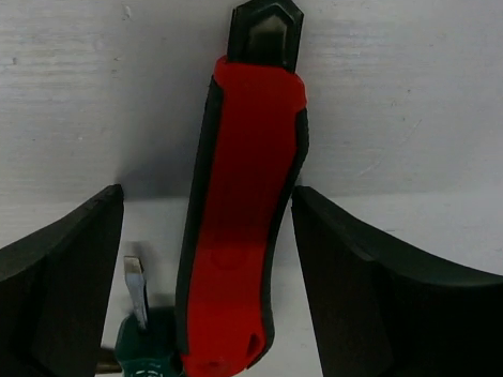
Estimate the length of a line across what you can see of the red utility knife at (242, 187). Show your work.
True span ~ 3.0 cm
Edges: (193, 179), (289, 196)
Span in the image = sqrt((289 - 193)**2 + (196 - 179)**2) = 97 px
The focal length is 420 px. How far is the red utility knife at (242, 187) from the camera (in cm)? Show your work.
Depth = focal length * true span / span in the image = 420 * 3.0 / 97 = 13.0 cm
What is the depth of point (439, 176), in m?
0.15
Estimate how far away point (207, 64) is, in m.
0.13
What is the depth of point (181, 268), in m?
0.15
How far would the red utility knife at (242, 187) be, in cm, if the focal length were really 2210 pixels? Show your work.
Depth = focal length * true span / span in the image = 2210 * 3.0 / 97 = 68.4 cm
